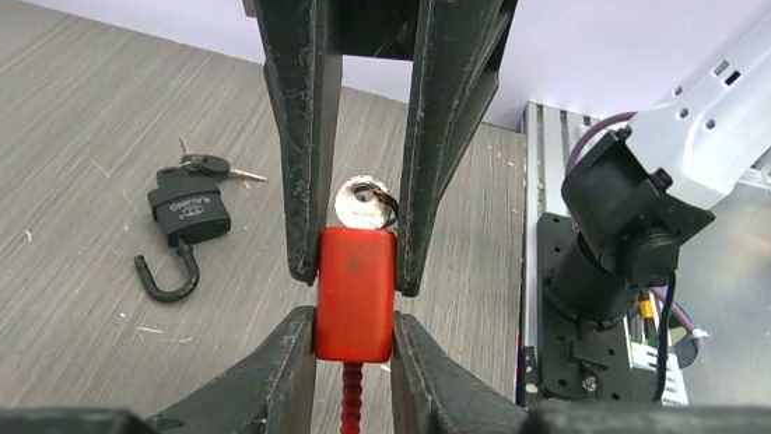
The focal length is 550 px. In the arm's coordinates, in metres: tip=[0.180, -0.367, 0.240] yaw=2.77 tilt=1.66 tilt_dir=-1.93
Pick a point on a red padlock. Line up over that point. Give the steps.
Red padlock: at (356, 273)
Where the gripper would land: (350, 320)
Error right in the picture ≈ -0.002 m
Error up in the picture ≈ -0.007 m (measured in the arm's xy plane; from this camera angle, the point appears above the landing spot)
Picture right, in the arm's axes = (cos(yaw), sin(yaw)) = (cos(2.77), sin(2.77)) = (-0.932, 0.363)
Picture up, in the arm's axes = (-sin(yaw), cos(yaw)) = (-0.363, -0.932)
Move = error right × picture right + error up × picture up = -0.002 × (-0.932, 0.363) + (-0.007) × (-0.363, -0.932) = (0.004, 0.006) m
Goal = tip + move = (0.180, -0.367) + (0.004, 0.006) = (0.184, -0.361) m
Length of the move = √(0.004² + 0.006²) = 0.007 m
Lined up to begin with (within 0.02 m)? 0.007 < 0.02, so yes
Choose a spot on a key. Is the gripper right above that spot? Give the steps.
Key: at (197, 164)
Where the gripper would land: (350, 320)
Error right in the picture ≈ -0.119 m
Error up in the picture ≈ 0.307 m
Picture right, in the arm's axes = (cos(yaw), sin(yaw)) = (cos(2.77), sin(2.77)) = (-0.932, 0.363)
Picture up, in the arm's axes = (-sin(yaw), cos(yaw)) = (-0.363, -0.932)
Move = error right × picture right + error up × picture up = -0.119 × (-0.932, 0.363) + 0.307 × (-0.363, -0.932) = (-0.001, -0.329) m
Goal = tip + move = (0.180, -0.367) + (-0.001, -0.329) = (0.179, -0.696) m
Length of the move = √((-0.001)² + (-0.329)²) = 0.329 m
Lined up (within 0.02 m)? 0.329 ≥ 0.02, so no
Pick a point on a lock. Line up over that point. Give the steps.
Lock: at (188, 207)
Where the gripper would land: (350, 320)
Error right in the picture ≈ -0.113 m
Error up in the picture ≈ 0.243 m
Picture right, in the arm's axes = (cos(yaw), sin(yaw)) = (cos(2.77), sin(2.77)) = (-0.932, 0.363)
Picture up, in the arm's axes = (-sin(yaw), cos(yaw)) = (-0.363, -0.932)
Move = error right × picture right + error up × picture up = -0.113 × (-0.932, 0.363) + 0.243 × (-0.363, -0.932) = (0.017, -0.267) m
Goal = tip + move = (0.180, -0.367) + (0.017, -0.267) = (0.197, -0.634) m
Length of the move = √(0.017² + (-0.267)²) = 0.268 m
Lined up to begin with (within 0.02 m)? 0.268 ≥ 0.02, so no
